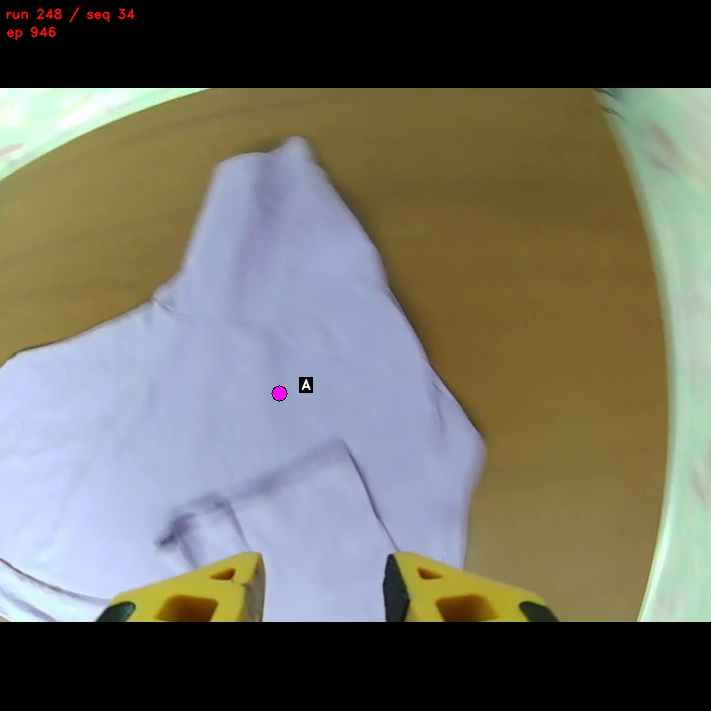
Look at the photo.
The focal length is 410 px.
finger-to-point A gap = 18.8 centimeters
